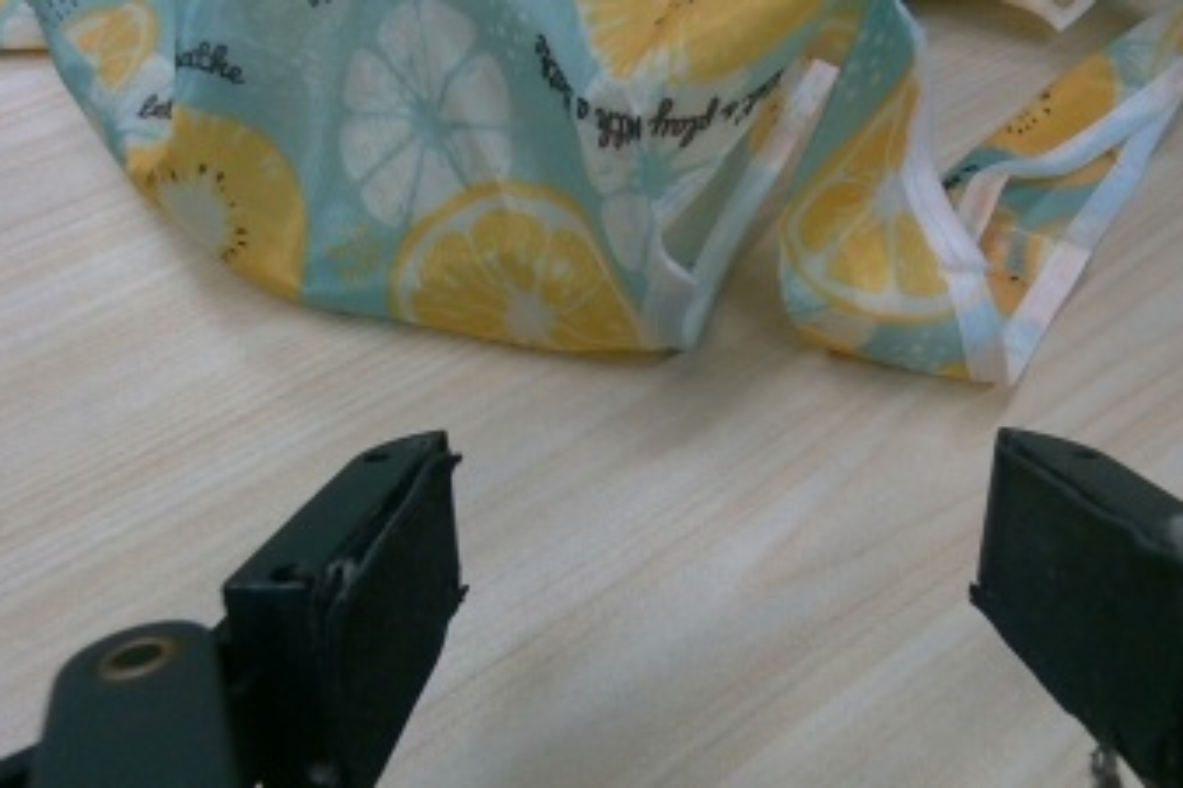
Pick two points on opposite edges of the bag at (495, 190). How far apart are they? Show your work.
Actual size ~ 22.4 cm
Opposite edges: (141, 190), (1132, 190)
Size in pixels = 1132 - 141 = 991 px
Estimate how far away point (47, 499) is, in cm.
13.9
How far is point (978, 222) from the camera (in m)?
0.166
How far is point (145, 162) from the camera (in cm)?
15.4
